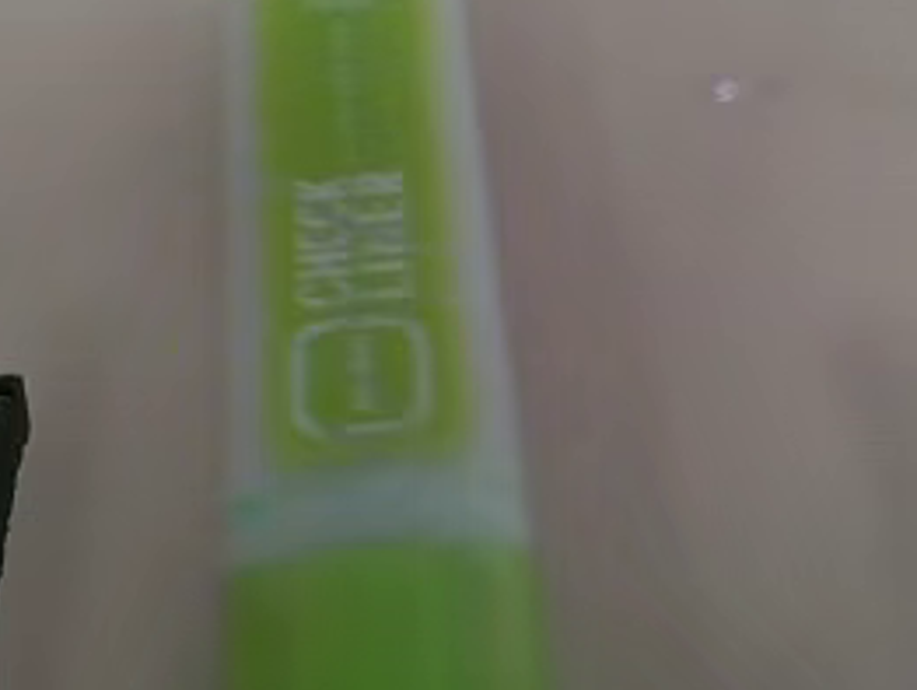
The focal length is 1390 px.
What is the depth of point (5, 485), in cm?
9.3
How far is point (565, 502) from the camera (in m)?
0.12
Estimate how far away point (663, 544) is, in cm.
11.4
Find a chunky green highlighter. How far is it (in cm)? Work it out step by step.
Position in the image: (372, 474)
Edges: (231, 467), (518, 462)
Apparent size = √((518 - 231)² + (467 - 462)²) = 287 px
True size ≈ 2.2 cm
Distance = focal length × true size / apparent size = 1390 × 2.2 / 287 = 10.7 cm
